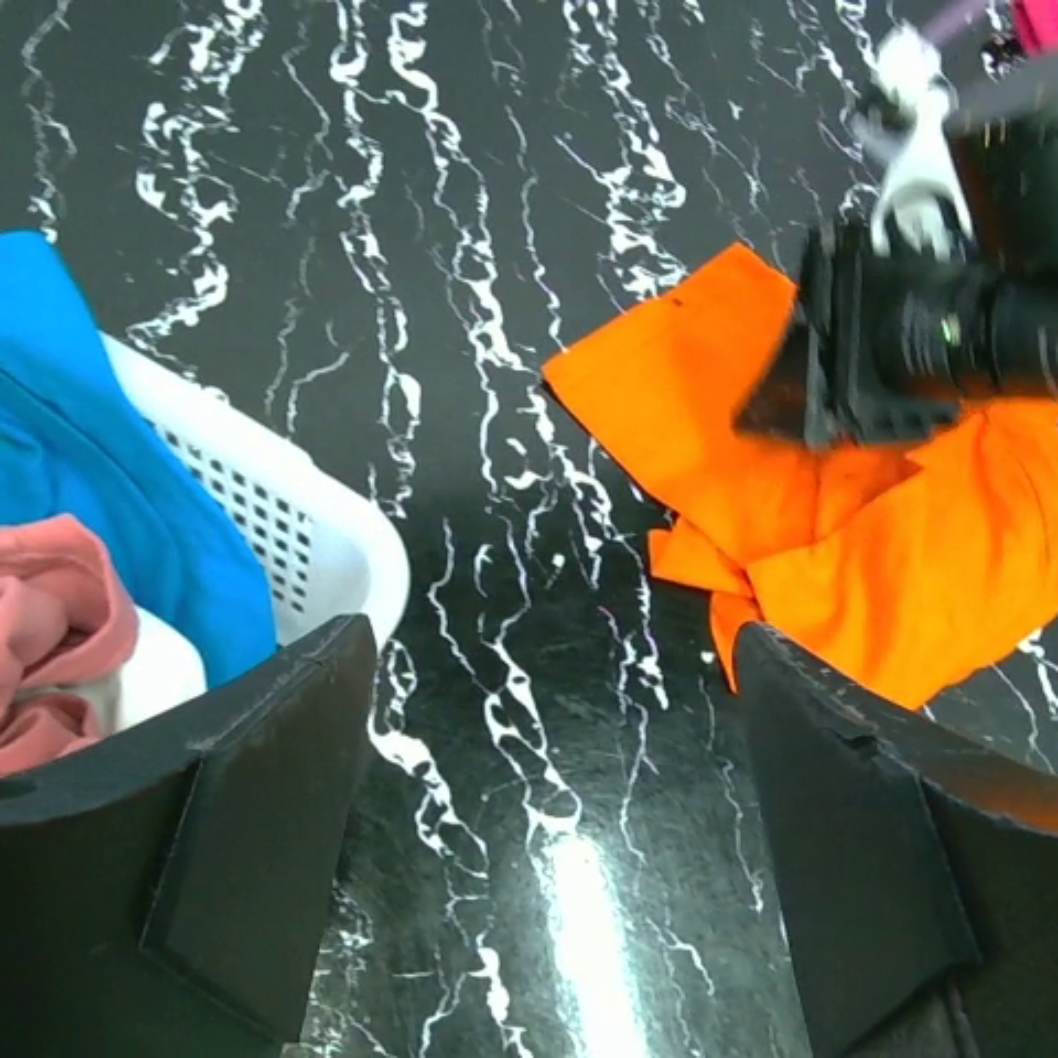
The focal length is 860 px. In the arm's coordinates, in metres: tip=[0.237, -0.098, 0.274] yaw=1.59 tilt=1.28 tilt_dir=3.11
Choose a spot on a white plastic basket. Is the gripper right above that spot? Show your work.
White plastic basket: pixel (309, 530)
Going straight down, the gripper lands at: (458, 811)
Offset right in the picture ~ -0.069 m
Offset up in the picture ~ 0.094 m
Picture right, in the arm's axes = (cos(yaw), sin(yaw)) = (cos(1.59), sin(1.59)) = (-0.019, 1.000)
Picture up, in the arm's axes = (-sin(yaw), cos(yaw)) = (-1.000, -0.019)
Move = offset right * picture right + offset up * picture up = -0.069 * (-0.019, 1.000) + 0.094 * (-1.000, -0.019) = (-0.093, -0.071) m
Goal = tip + move = (0.237, -0.098) + (-0.093, -0.071) = (0.144, -0.169) m
Length of the move = sqrt((-0.093)**2 + (-0.071)**2) = 0.117 m
Lined up (within 0.02 m)? 0.117 >= 0.02, so no
